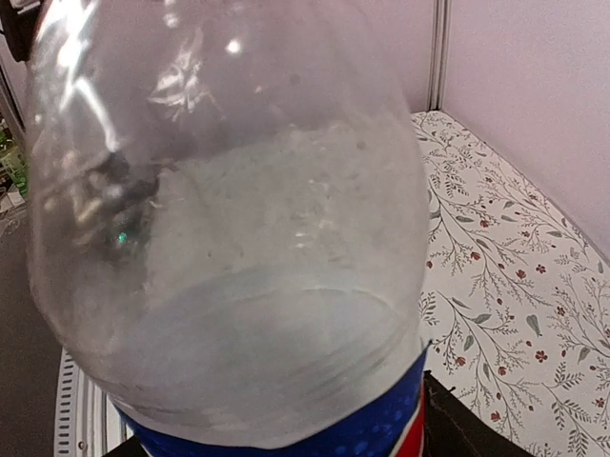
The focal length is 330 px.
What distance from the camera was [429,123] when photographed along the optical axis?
71.0 cm

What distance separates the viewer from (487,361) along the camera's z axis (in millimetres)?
311

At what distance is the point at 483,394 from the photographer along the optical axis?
28.5 centimetres

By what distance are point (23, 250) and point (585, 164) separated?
110.6 cm

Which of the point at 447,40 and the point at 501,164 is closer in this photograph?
the point at 501,164

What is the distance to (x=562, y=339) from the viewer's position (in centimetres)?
30.7

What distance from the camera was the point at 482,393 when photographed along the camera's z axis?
286 millimetres

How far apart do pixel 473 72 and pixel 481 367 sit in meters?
0.628

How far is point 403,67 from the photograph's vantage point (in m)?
0.719

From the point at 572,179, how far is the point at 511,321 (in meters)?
0.315

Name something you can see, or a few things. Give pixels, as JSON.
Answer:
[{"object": "bottle", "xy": [238, 238]}]

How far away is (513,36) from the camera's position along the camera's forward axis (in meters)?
0.467

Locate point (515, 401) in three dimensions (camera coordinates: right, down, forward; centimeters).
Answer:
(23.0, 19.2, 27.1)

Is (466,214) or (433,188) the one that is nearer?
(466,214)

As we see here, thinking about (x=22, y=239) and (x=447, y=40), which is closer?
(x=22, y=239)

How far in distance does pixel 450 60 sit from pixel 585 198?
0.466 m

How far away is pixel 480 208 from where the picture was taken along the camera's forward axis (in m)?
0.491

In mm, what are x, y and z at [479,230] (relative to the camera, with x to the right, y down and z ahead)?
(269, 6, 454)
